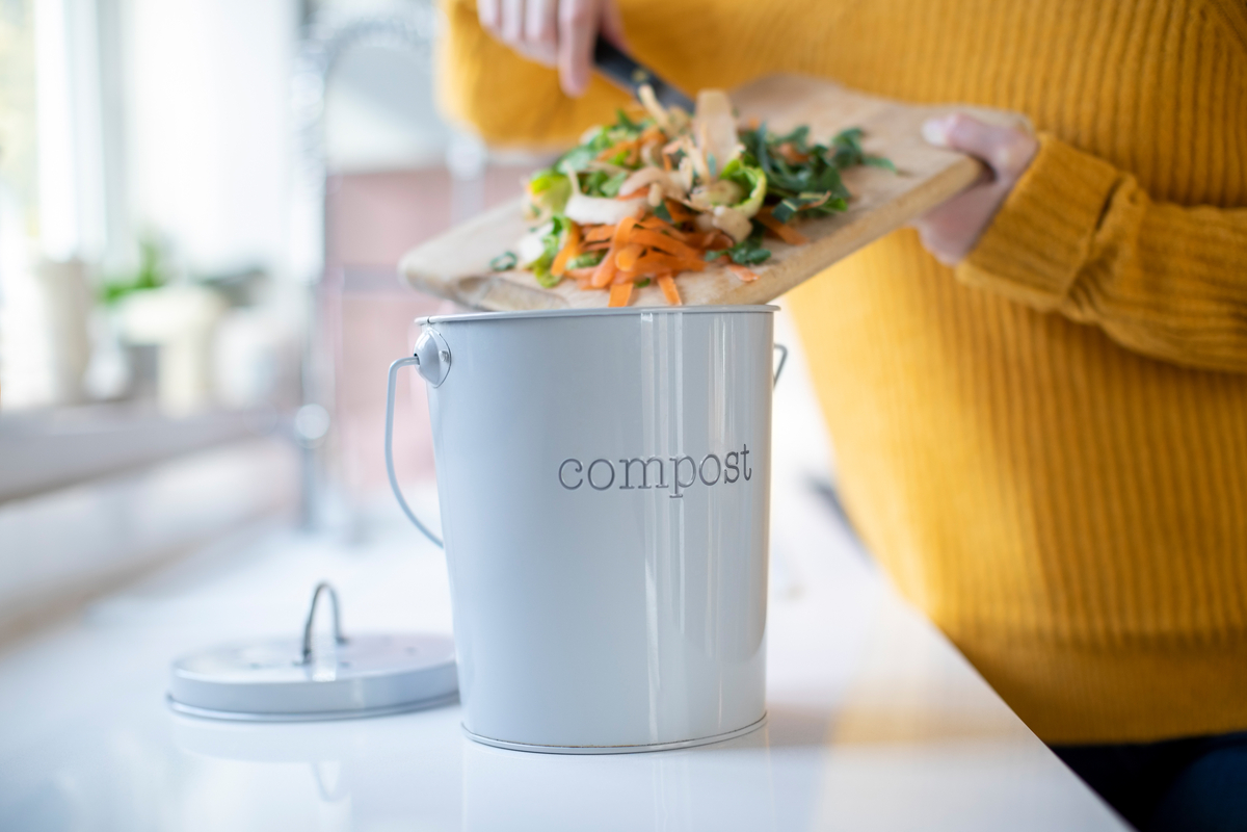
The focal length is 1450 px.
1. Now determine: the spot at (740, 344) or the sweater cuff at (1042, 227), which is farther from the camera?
the sweater cuff at (1042, 227)
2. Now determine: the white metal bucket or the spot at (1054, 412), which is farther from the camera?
the spot at (1054, 412)
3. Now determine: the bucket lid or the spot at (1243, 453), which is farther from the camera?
the spot at (1243, 453)
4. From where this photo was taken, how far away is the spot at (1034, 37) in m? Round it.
approx. 1.05 m
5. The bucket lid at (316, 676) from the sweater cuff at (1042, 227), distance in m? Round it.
approx. 0.52 m
